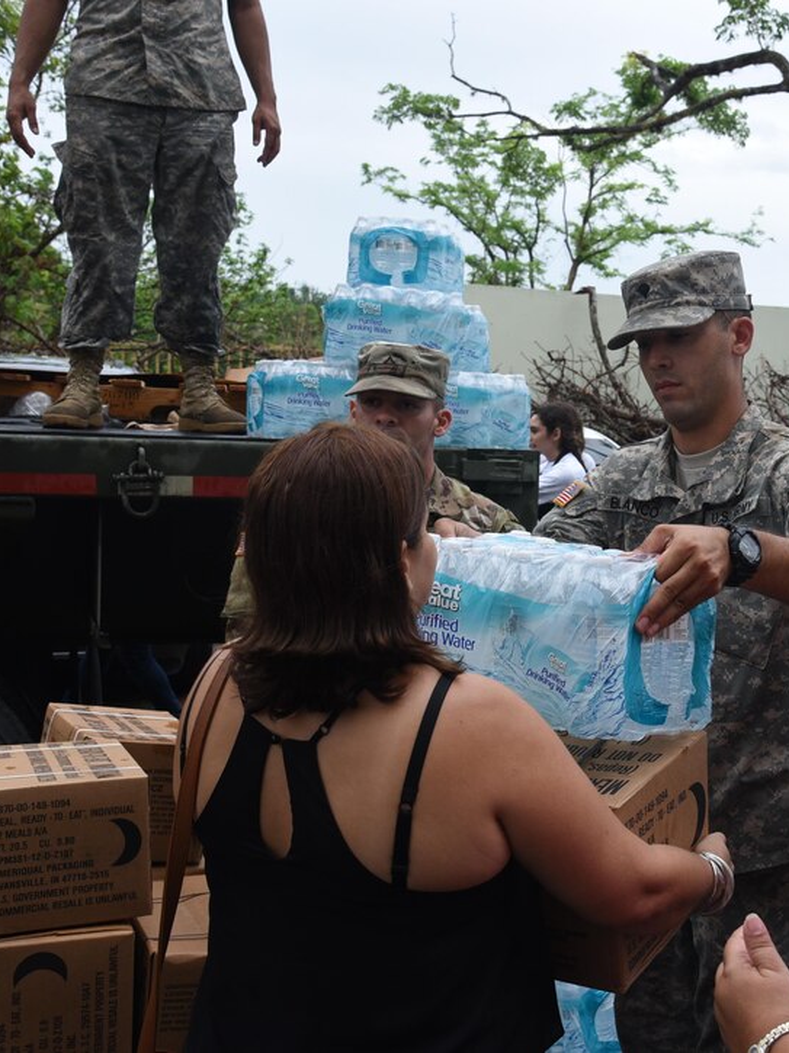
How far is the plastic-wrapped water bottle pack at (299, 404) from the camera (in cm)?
454.7
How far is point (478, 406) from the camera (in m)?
4.785
